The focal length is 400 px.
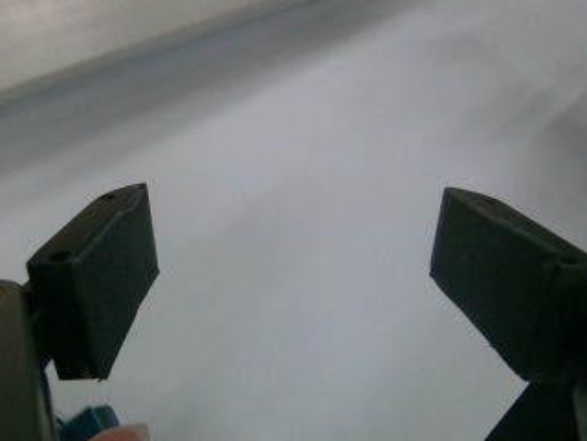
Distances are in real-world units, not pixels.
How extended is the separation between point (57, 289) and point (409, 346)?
18.2 cm

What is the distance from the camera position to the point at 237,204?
0.225m

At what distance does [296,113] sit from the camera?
269mm

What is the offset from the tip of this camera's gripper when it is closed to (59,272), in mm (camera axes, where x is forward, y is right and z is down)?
(-40, -39, 14)

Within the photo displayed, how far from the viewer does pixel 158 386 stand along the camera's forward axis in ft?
0.563

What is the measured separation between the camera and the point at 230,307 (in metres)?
0.196

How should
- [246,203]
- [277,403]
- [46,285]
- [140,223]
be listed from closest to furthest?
[46,285] < [140,223] < [277,403] < [246,203]

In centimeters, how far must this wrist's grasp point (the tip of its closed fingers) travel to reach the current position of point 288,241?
11.5

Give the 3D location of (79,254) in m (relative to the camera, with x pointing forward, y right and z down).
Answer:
(0.070, -0.039, 0.006)

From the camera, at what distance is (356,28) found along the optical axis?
0.327 meters

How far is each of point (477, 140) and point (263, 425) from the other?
242 mm

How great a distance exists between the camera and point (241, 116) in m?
0.256

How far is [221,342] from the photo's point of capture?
0.187 meters

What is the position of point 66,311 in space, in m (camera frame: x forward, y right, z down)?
(0.070, -0.041, 0.017)

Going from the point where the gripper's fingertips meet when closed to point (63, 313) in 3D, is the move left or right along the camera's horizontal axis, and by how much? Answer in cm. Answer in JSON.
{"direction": "left", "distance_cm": 4.0}

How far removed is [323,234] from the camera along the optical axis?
229 mm

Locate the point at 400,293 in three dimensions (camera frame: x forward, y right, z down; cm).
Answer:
(22.4, 5.9, 4.0)

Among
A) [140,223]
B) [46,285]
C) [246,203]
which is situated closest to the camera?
[46,285]

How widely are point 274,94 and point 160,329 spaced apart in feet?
0.560

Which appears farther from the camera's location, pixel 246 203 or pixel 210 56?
pixel 210 56

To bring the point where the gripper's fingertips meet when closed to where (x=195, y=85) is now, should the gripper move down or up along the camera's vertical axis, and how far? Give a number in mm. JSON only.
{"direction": "up", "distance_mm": 85}

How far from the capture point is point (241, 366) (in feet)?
0.605

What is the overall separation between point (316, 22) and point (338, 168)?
0.461ft

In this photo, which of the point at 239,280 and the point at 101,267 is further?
the point at 239,280

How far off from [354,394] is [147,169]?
0.161 meters

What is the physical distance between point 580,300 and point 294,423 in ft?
0.456

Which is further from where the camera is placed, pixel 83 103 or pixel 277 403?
pixel 83 103
